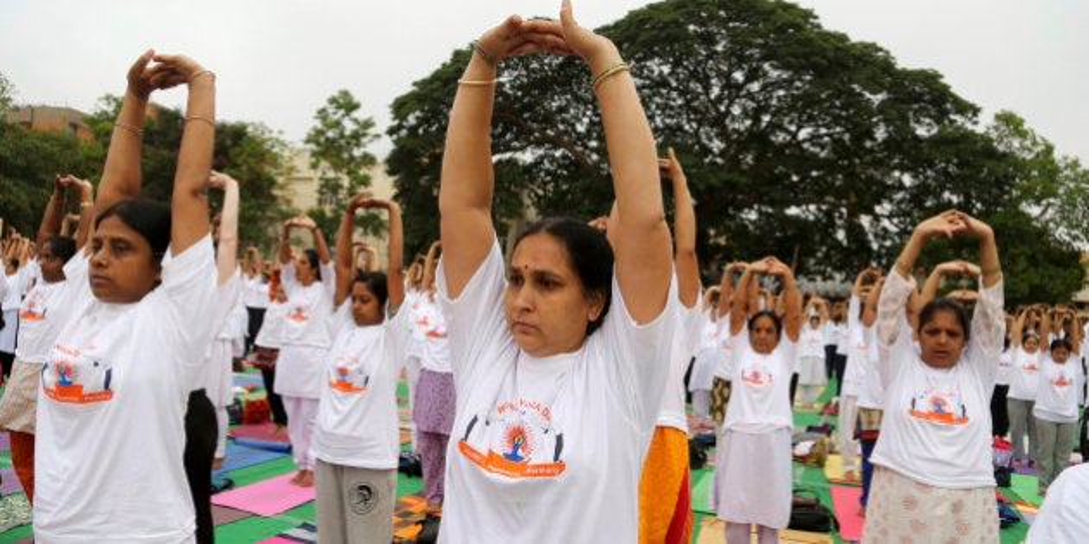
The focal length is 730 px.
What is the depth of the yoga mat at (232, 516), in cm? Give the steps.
Edge pixels: (212, 509), (252, 515)
Real span: about 32.9 cm
Span in the image = sqrt((252 - 212)^2 + (515 - 509)^2) = 40 px
Depth = focal length * real span / span in the image = 730 * 32.9 / 40 = 600.4 cm
